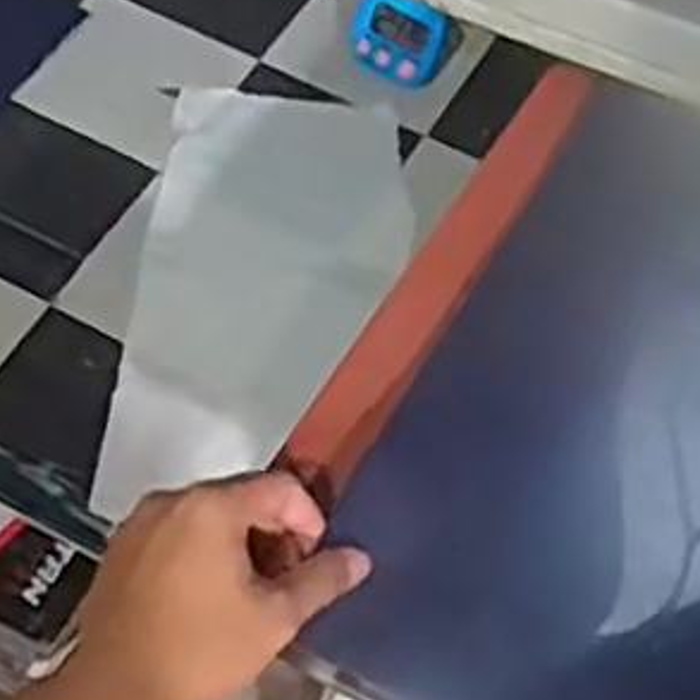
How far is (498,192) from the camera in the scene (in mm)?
743

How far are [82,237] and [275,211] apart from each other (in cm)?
13.0

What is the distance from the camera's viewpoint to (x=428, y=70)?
992 mm

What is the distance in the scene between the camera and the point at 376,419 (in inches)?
26.10

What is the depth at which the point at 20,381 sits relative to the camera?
33.53 inches

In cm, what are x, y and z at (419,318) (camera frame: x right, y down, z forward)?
(3.6, -1.6, 70.8)

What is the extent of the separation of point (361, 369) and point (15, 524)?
569 millimetres

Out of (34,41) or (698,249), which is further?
(34,41)

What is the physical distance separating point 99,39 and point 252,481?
515 millimetres

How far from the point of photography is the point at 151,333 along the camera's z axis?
34.27 inches

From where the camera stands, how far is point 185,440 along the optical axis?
833mm

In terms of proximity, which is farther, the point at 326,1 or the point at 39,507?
the point at 326,1

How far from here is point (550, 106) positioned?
2.551 ft

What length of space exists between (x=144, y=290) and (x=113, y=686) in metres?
0.414

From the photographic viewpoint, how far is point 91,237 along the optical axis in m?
0.913

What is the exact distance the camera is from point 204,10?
1.068 meters

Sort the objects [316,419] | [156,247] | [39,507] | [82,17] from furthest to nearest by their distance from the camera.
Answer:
1. [82,17]
2. [156,247]
3. [39,507]
4. [316,419]

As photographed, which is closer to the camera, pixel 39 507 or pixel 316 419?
pixel 316 419

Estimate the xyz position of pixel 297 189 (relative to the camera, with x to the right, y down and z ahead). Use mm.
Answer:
(-36, -111, 935)

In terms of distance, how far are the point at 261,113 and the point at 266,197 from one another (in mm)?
82

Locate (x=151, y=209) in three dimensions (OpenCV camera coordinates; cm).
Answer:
(-13.4, -9.6, 92.3)

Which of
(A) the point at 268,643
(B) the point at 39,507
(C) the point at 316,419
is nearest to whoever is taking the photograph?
(A) the point at 268,643

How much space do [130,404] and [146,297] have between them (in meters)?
0.082
